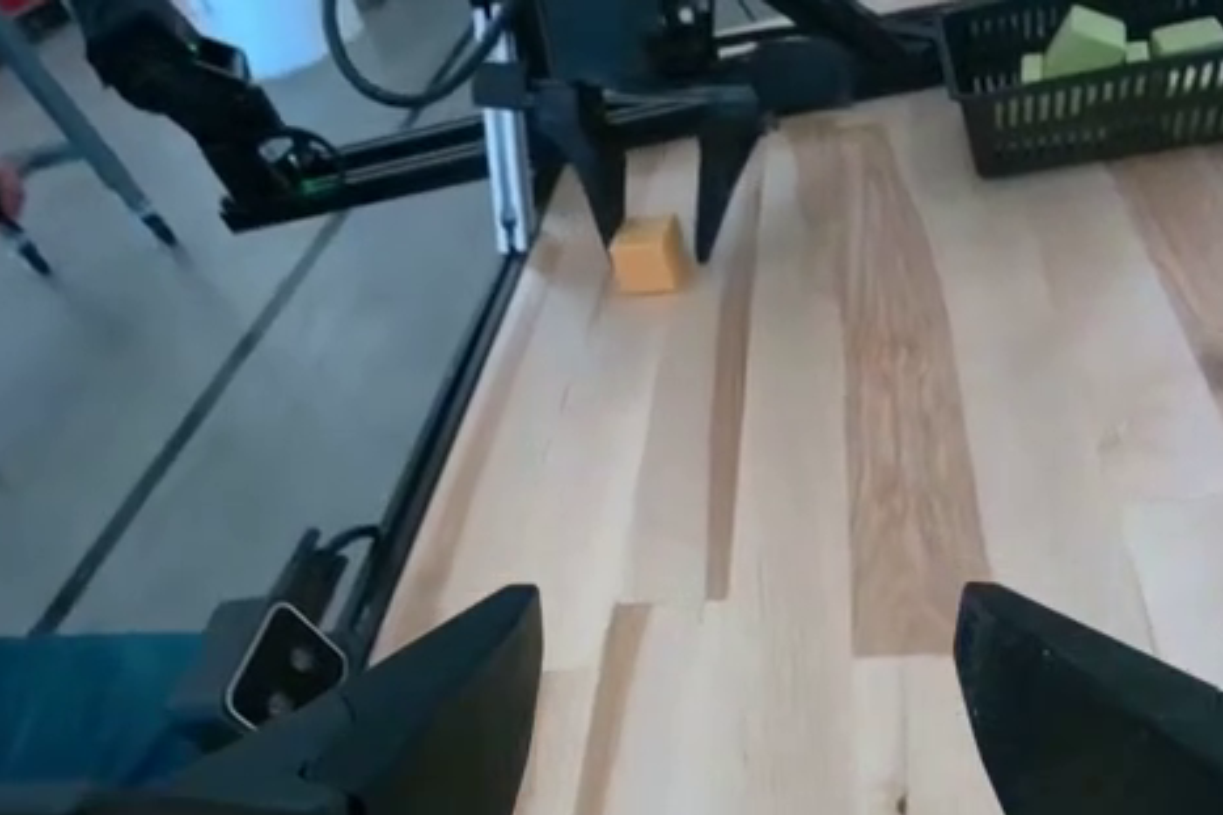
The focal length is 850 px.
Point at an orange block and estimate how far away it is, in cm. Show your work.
Pixel: (648, 247)
Edge pixels: (647, 218), (653, 291)
Apparent size = sqrt((653 - 647)^2 + (291 - 218)^2) = 73 px
Physical size: about 3.7 cm
Depth = focal length * physical size / apparent size = 850 * 3.7 / 73 = 43.1 cm
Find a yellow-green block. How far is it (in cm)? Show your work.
Pixel: (1090, 43)
Edge pixels: (1051, 41), (1124, 41)
Apparent size = 1124 - 1051 = 73 px
Physical size: about 3.4 cm
Depth = focal length * physical size / apparent size = 850 * 3.4 / 73 = 39.6 cm
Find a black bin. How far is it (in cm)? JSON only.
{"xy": [1182, 100], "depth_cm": 39.4}
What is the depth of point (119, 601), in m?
1.728
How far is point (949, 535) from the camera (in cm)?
29.6
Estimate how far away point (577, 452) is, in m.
0.378
